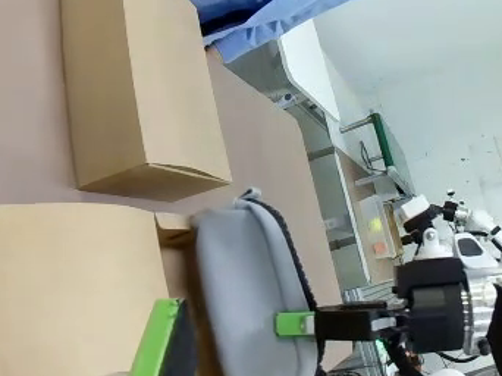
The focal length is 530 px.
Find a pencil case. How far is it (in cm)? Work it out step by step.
Pixel: (247, 304)
Opposite edges: (207, 316), (308, 287)
Size in the image = sqrt((308 - 207)^2 + (316 - 287)^2) = 105 px
Real size ≈ 10.3 cm
Distance = focal length * real size / size in the image = 530 * 10.3 / 105 = 52.0 cm
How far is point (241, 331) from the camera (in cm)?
48.4
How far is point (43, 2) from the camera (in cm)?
49.0
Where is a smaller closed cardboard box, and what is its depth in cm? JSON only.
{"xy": [135, 77], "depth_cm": 47.3}
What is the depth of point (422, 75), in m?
3.82
